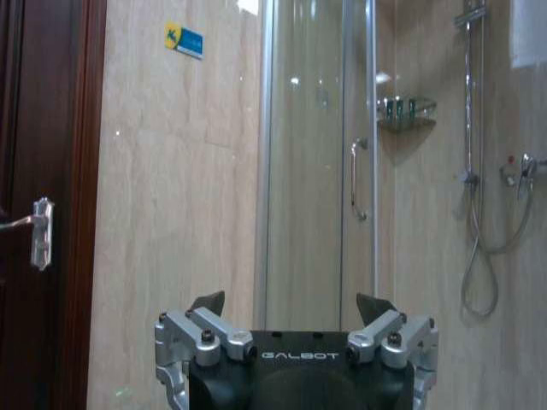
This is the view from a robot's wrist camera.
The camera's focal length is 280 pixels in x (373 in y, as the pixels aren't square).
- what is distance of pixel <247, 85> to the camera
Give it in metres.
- approx. 1.019 metres
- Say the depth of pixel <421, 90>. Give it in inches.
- approx. 55.6 inches
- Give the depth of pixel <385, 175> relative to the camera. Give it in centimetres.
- approx. 145.0 centimetres
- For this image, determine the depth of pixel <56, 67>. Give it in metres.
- approx. 0.791 metres
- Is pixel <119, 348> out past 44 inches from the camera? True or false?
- false
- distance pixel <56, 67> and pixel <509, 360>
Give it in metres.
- approx. 1.695 metres
